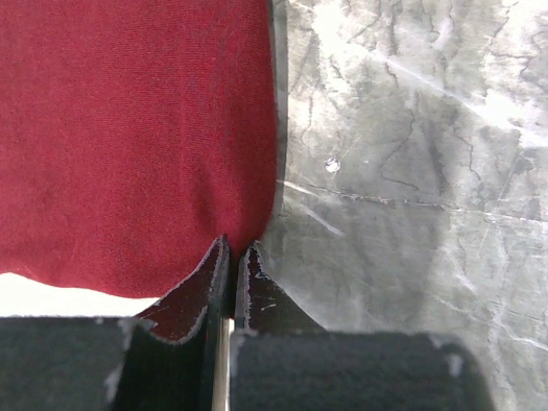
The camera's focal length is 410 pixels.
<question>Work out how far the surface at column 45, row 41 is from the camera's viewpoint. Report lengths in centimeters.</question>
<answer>The camera is 17.7 cm from the surface at column 45, row 41.</answer>
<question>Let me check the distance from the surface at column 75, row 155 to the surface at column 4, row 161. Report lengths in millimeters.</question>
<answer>It comes to 51 mm.</answer>
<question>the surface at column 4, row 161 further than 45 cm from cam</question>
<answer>no</answer>
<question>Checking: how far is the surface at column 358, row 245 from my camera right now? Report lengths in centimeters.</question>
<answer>Roughly 13.6 cm.</answer>
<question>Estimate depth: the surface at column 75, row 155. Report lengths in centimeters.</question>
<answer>Its depth is about 18.1 cm.</answer>
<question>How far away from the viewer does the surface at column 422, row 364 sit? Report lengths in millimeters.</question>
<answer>32 mm, roughly.</answer>
